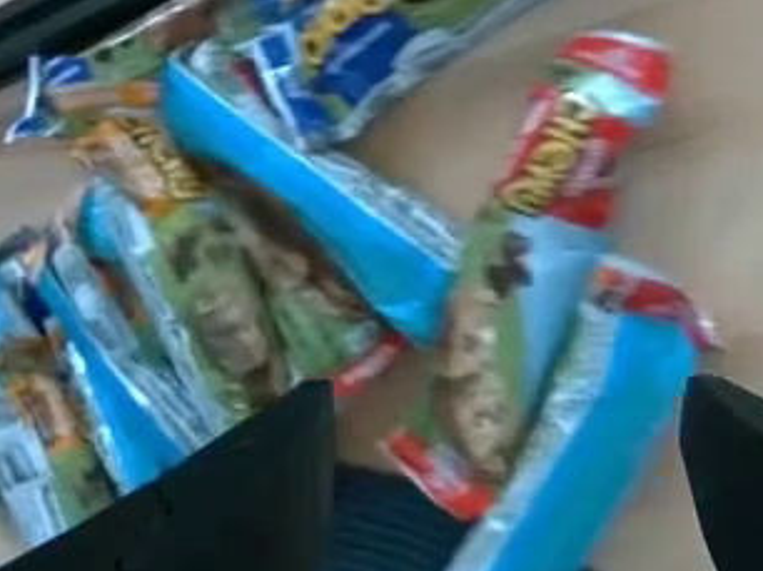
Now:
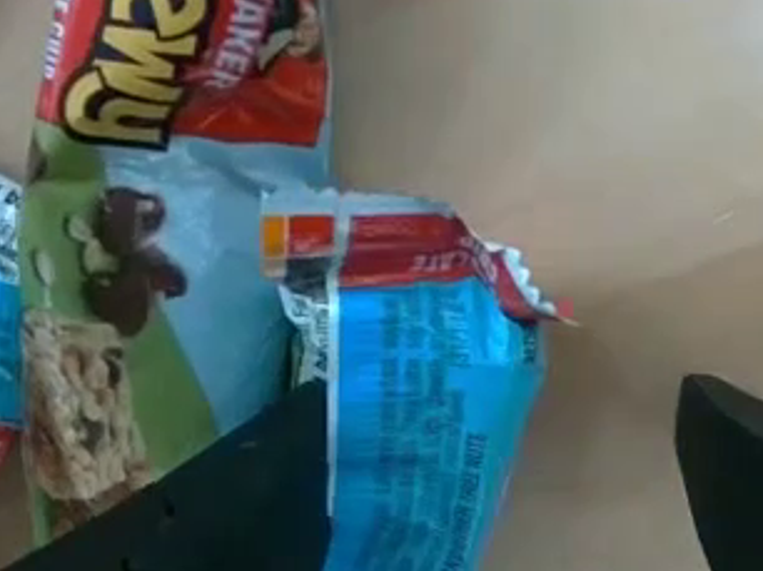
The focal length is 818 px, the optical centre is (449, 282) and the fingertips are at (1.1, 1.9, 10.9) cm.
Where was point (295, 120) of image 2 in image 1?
[596, 217]
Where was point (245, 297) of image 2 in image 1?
[556, 293]
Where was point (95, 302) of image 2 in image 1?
[492, 280]
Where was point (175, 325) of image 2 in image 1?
[522, 299]
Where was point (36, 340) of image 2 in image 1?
[458, 292]
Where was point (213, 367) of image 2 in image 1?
[534, 322]
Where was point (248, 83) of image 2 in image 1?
[582, 196]
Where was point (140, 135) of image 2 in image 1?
[530, 210]
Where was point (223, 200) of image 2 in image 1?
[558, 247]
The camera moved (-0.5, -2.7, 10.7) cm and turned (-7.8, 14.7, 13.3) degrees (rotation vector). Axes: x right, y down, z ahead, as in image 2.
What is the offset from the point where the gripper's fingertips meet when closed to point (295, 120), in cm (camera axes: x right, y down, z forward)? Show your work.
In image 1: (596, 217)
Lens distortion: small
Corrected for the turn = (596, 217) rotated by (7.8, -14.7, -13.3) degrees = (355, 96)
Parallax in x = 355 - 295 = 60 px
Pixels from centre = 355 - 449 = -94 px
Depth = (focal length * move right - pixels from centre * move ahead) / parallax = (818 * (-0.5) - (-94) * 10.7) / 60 = (-409 - (-1005.8)) / 60 = 596.8 / 60 = 9.9 cm
Right of the camera = (x - centre x) * depth / focal length = (295 - 449) * 9.9 / 818 = -1.9 cm
Down from the camera = (y - centre y) * depth / focal length = (120 - 282) * 9.9 / 818 = -2.0 cm
Offset = (right, down, depth) - fingertips = (-1.9, -2.0, 9.9) - (1.1, 1.9, 10.9) = (-3.0, -3.9, -1.0) cm
Is that point where the fingertips would close? no
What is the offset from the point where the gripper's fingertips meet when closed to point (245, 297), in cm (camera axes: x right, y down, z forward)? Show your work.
In image 1: (556, 293)
Lens distortion: small
Corrected for the turn = (556, 293) rotated by (7.8, -14.7, -13.3) degrees = (333, 181)
Parallax in y = 181 - 297 = -116 px
Pixels from centre = 181 - 282 = -101 px
Depth = (focal length * move down - pixels from centre * move ahead) / parallax = (818 * (-2.7) - (-101) * 10.7) / (-116) = (-2208.6 - (-1080.7)) / (-116) = -1127.9 / (-116) = 9.7 cm
Right of the camera = (x - centre x) * depth / focal length = (245 - 449) * 9.7 / 818 = -2.4 cm
Down from the camera = (y - centre y) * depth / focal length = (297 - 282) * 9.7 / 818 = 0.2 cm
Offset = (right, down, depth) - fingertips = (-2.4, 0.2, 9.7) - (1.1, 1.9, 10.9) = (-3.5, -1.7, -1.2) cm
Is that point where the fingertips would close? no
